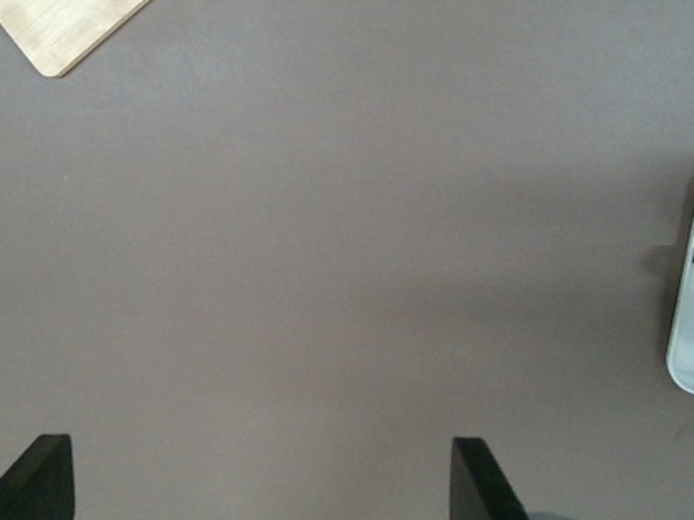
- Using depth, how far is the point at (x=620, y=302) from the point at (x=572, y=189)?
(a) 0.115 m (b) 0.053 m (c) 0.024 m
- (a)
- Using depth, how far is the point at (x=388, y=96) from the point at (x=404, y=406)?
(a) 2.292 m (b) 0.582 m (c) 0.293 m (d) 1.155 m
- (c)
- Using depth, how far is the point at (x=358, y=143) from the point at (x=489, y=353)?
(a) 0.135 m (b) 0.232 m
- (b)
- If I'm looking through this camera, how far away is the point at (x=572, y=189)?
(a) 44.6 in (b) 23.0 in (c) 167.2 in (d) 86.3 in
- (b)
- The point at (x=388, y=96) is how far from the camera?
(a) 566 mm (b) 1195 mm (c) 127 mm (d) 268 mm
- (a)
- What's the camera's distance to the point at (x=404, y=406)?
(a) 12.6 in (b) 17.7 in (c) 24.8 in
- (c)
